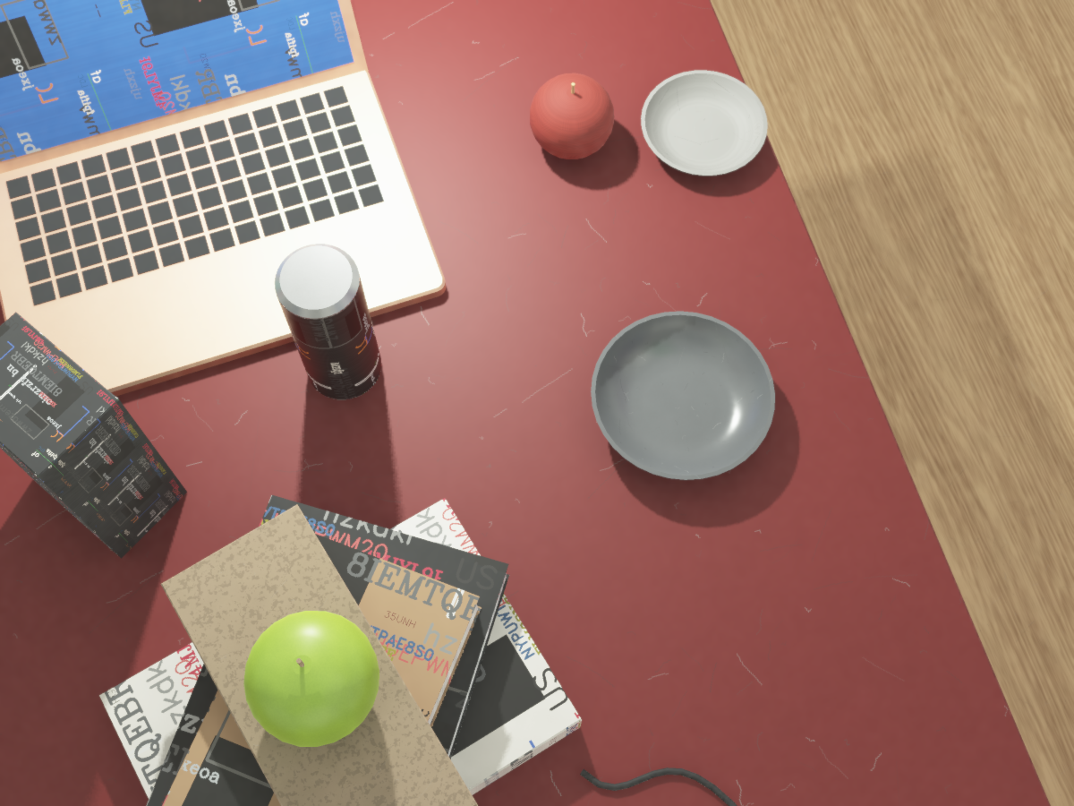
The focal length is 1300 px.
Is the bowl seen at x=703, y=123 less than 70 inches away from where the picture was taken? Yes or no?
Yes.
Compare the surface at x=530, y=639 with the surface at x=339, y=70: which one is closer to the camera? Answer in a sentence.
The surface at x=530, y=639 and the surface at x=339, y=70 differ in depth, and the closer of them is the surface at x=530, y=639.
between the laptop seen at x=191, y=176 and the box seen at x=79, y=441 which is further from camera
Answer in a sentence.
Ranking the laptop seen at x=191, y=176 and the box seen at x=79, y=441 by depth, the farther comes out as the laptop.
